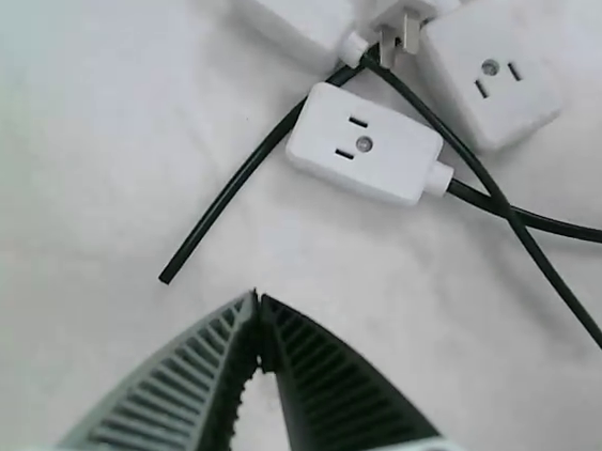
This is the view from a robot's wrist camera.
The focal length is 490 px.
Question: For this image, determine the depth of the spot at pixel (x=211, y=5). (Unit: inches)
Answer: 6.6 in, roughly.

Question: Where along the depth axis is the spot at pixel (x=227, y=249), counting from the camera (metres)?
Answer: It's about 0.173 m away.

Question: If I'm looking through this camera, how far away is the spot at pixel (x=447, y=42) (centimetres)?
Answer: I'd estimate 15.2 cm.

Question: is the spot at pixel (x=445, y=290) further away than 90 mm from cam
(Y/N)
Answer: Y

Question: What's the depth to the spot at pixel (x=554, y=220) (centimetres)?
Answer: Roughly 16.3 cm from the viewpoint.

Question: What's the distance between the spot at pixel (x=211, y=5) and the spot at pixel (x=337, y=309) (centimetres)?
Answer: Close to 11.6 cm.

